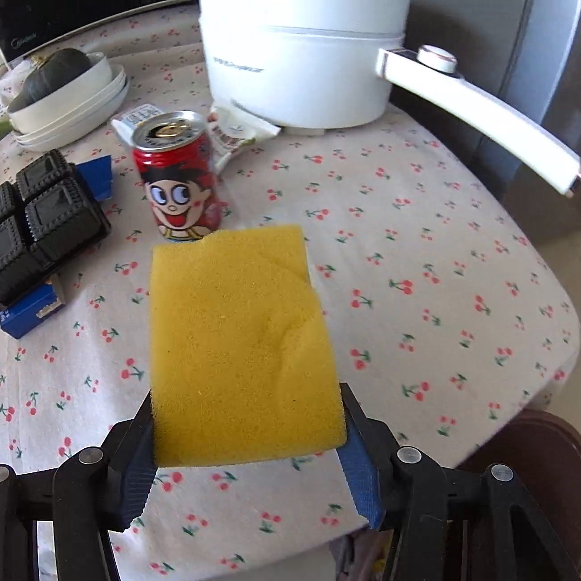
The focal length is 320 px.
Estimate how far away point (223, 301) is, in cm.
11.4
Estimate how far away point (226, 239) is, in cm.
12.6
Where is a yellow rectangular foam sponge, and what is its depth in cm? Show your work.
Pixel: (239, 340)
Edges: (150, 353), (329, 340)
Span in the image = √((329 − 150)² + (353 − 340)²) = 179 px
Physical span ≈ 6.2 cm
Depth = focal length × physical span / span in the image = 320 × 6.2 / 179 = 11.1 cm
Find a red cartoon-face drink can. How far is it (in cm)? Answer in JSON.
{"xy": [178, 179], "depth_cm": 18.3}
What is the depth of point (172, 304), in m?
0.115
